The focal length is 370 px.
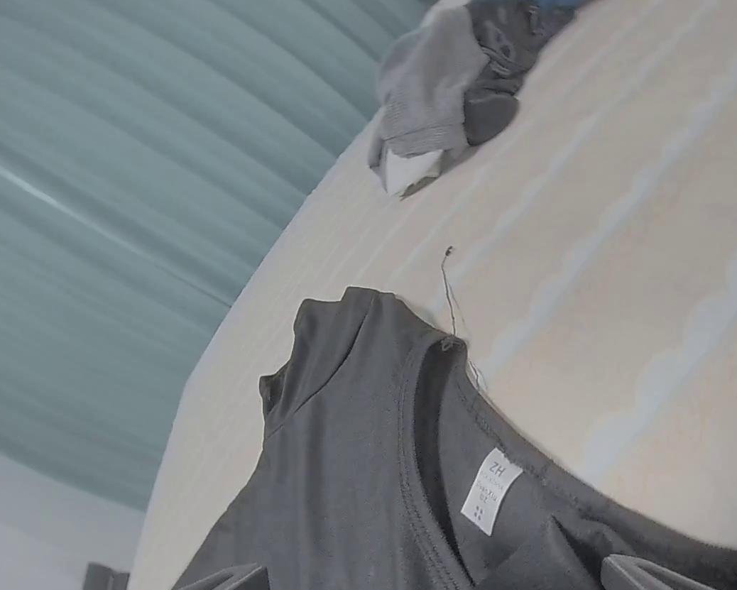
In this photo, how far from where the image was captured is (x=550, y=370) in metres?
0.145

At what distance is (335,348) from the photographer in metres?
0.321

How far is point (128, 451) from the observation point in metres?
1.901

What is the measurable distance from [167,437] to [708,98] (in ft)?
7.903

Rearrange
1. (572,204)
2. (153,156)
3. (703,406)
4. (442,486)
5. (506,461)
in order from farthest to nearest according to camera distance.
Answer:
1. (153,156)
2. (572,204)
3. (442,486)
4. (506,461)
5. (703,406)

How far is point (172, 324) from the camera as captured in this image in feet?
5.473

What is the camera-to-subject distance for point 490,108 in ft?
1.076

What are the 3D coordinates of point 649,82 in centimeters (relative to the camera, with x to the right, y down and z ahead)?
(18.0, -15.8, 19.8)

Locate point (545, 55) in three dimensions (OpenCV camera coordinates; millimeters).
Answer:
(189, -288, 371)

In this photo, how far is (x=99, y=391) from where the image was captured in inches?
67.40

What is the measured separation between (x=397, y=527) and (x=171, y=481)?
0.819 metres

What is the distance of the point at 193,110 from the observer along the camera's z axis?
135.7cm

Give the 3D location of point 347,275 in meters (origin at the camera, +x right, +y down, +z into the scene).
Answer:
(-0.024, -0.022, 0.428)

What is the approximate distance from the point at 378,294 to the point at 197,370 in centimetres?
122.8

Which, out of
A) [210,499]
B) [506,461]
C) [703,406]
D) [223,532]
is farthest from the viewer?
[210,499]

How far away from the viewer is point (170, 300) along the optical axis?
162.1cm

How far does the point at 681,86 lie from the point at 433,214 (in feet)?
0.716

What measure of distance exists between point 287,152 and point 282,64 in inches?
13.56

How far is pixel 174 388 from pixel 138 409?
27.8cm

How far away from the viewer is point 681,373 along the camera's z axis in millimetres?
97

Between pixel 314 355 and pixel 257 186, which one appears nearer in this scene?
pixel 314 355

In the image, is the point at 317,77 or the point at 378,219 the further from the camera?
the point at 317,77

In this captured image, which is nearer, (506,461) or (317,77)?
(506,461)
